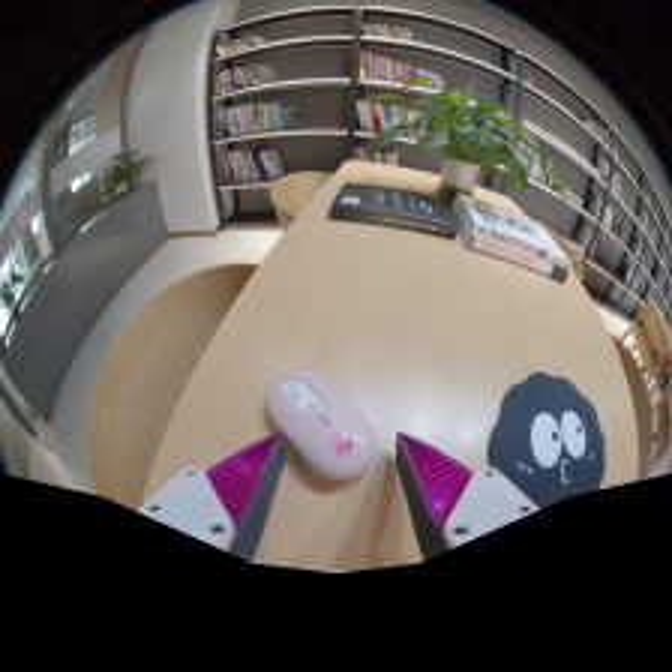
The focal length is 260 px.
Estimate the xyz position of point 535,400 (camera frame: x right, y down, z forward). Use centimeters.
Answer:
(22.4, 7.4, 22.5)

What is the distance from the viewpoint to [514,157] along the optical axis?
35.4 cm

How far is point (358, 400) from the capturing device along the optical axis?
0.766 feet

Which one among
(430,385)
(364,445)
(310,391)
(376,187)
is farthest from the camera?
(376,187)

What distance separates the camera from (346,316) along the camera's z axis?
302 mm

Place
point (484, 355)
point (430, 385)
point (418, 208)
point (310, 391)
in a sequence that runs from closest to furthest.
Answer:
point (310, 391) < point (430, 385) < point (484, 355) < point (418, 208)

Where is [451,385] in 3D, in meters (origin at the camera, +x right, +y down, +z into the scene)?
(0.116, 0.051, 0.245)

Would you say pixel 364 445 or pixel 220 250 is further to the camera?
pixel 220 250

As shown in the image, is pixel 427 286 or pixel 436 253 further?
pixel 436 253

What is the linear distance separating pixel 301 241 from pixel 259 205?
2208 mm

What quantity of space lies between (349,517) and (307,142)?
7.433 feet

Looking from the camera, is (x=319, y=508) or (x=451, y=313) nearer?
(x=319, y=508)

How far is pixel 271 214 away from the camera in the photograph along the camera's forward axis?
2.21 metres

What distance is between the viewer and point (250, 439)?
204mm

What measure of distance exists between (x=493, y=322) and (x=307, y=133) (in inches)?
69.93

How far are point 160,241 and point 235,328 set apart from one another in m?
2.45

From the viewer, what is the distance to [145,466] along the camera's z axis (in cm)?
26.1

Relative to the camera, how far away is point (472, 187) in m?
0.55

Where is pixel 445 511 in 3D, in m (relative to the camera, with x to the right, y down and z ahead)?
(0.040, 0.065, 0.074)

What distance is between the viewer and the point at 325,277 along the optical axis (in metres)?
0.35

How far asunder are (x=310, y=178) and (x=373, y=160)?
3.562 feet

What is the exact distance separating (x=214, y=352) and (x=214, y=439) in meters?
0.10

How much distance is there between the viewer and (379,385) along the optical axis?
244mm
